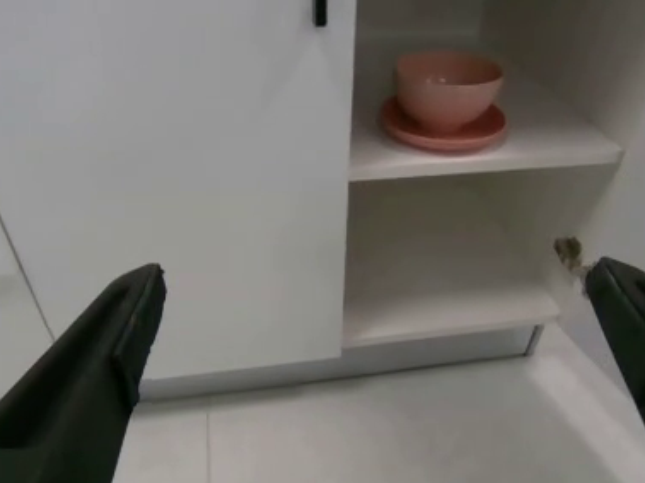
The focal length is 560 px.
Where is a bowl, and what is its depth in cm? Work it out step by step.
Pixel: (454, 69)
Edges: (396, 92), (497, 92)
Size in the image = 497 − 396 = 101 px
True size ≈ 12.2 cm
Depth = focal length × true size ÷ size in the image = 560 × 12.2 ÷ 101 = 67.6 cm
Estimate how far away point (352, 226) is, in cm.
97.6
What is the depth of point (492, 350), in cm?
94.1
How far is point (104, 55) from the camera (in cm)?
50.5
